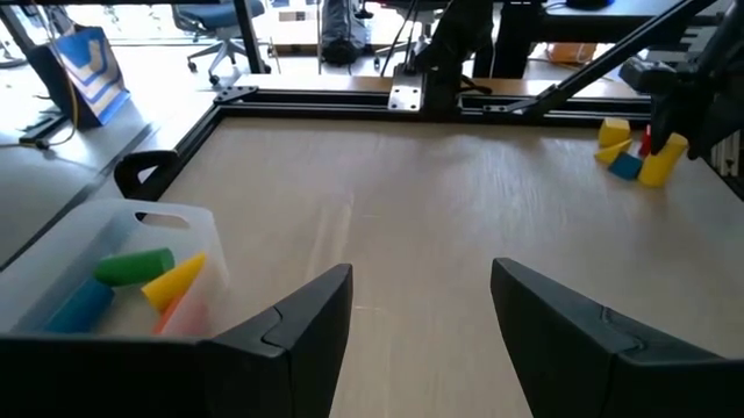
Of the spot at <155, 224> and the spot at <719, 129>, the spot at <719, 129> is higher.
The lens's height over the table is 0.308 metres.
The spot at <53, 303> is 0.038 metres above the table.
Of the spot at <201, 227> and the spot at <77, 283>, the spot at <77, 283> is lower.
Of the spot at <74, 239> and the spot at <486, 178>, the spot at <74, 239> is higher.
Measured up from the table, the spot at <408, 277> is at 0.000 metres.
